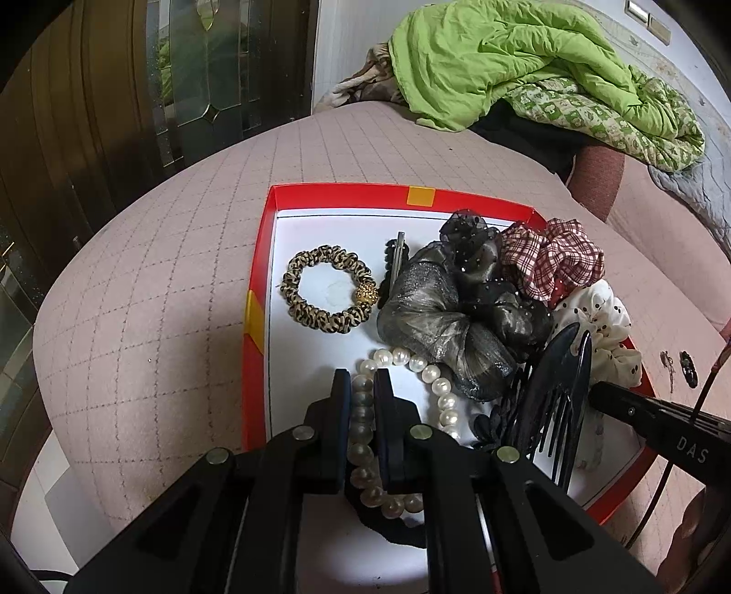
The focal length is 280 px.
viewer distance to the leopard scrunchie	14.4 cm.
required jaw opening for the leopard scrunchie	5.5 cm.
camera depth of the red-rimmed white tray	13.5 cm.
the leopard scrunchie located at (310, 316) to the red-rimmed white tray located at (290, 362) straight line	2.6 cm.
